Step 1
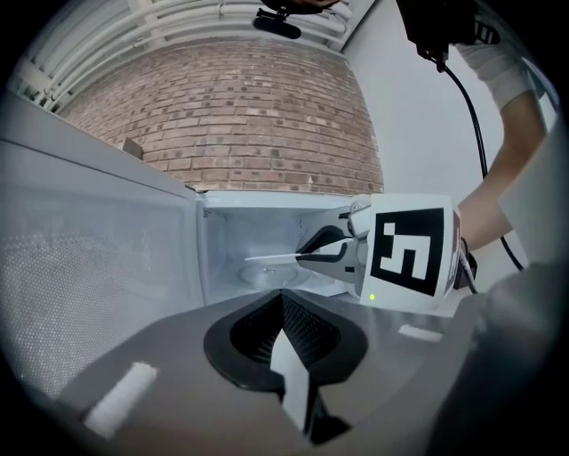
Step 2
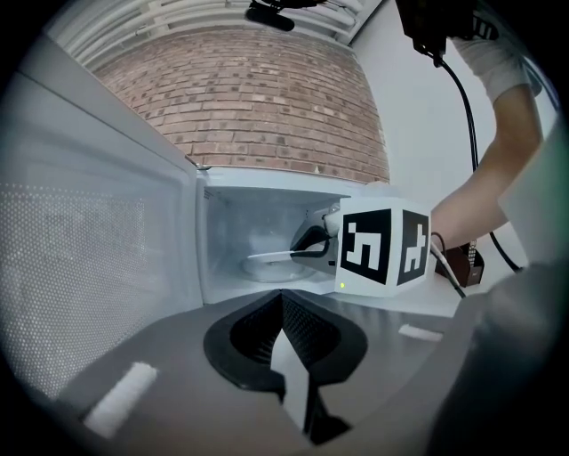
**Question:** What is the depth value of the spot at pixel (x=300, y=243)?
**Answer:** about 0.221 m

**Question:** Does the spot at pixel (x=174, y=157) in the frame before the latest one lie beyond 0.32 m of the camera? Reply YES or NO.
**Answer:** YES

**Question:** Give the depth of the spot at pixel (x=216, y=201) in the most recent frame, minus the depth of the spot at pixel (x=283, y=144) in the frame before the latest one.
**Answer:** -0.290 m

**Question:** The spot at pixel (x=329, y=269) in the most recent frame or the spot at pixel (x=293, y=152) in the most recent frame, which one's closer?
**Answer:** the spot at pixel (x=329, y=269) in the most recent frame

